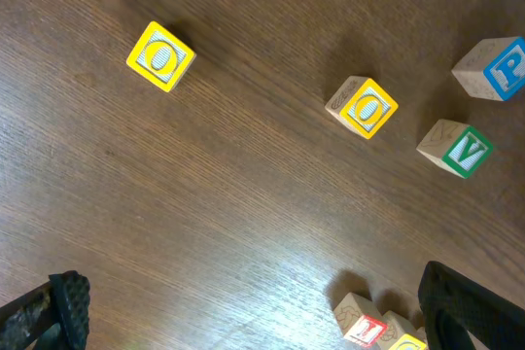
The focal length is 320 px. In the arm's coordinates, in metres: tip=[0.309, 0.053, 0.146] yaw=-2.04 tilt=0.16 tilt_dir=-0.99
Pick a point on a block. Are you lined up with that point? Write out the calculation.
Block: at (362, 105)
Going straight down, the gripper lands at: (227, 155)
Gap right in the picture ≈ 0.090 m
Gap up in the picture ≈ 0.042 m
Picture right, in the arm's axes = (cos(yaw), sin(yaw)) = (cos(-2.04), sin(-2.04)) = (-0.452, -0.892)
Picture up, in the arm's axes = (-sin(yaw), cos(yaw)) = (0.892, -0.452)
Move = gap right × picture right + gap up × picture up = 0.090 × (-0.452, -0.892) + 0.042 × (0.892, -0.452) = (-0.003, -0.099) m
Goal = tip + move = (0.309, 0.053) + (-0.003, -0.099) = (0.306, -0.046) m
Distance to move = √((-0.003)² + (-0.099)²) = 0.099 m
Lined up (within 0.02 m)? 0.099 ≥ 0.02, so no
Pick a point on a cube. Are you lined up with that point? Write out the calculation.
Cube: at (498, 67)
Going straight down, the gripper lands at: (227, 155)
Gap right in the picture ≈ 0.182 m
Gap up in the picture ≈ 0.069 m
Picture right, in the arm's axes = (cos(yaw), sin(yaw)) = (cos(-2.04), sin(-2.04)) = (-0.452, -0.892)
Picture up, in the arm's axes = (-sin(yaw), cos(yaw)) = (0.892, -0.452)
Move = gap right × picture right + gap up × picture up = 0.182 × (-0.452, -0.892) + 0.069 × (0.892, -0.452) = (-0.021, -0.194) m
Goal = tip + move = (0.309, 0.053) + (-0.021, -0.194) = (0.288, -0.141) m
Distance to move = √((-0.021)² + (-0.194)²) = 0.195 m
Lined up (within 0.02 m)? 0.195 ≥ 0.02, so no
